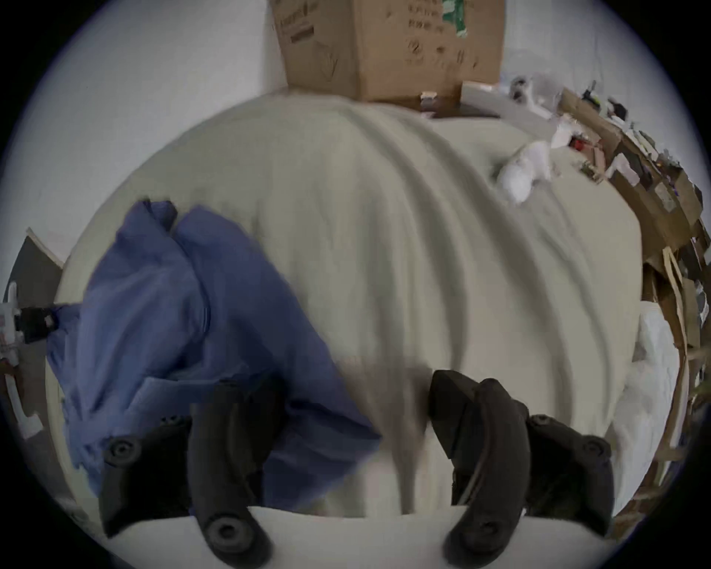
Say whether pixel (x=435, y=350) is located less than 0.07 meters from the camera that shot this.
No.
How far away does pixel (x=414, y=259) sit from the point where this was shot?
Approximately 0.128 meters.
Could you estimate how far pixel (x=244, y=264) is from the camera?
Approximately 0.139 meters.
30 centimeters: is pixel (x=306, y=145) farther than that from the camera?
No.
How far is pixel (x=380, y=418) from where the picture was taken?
Approximately 0.089 meters.
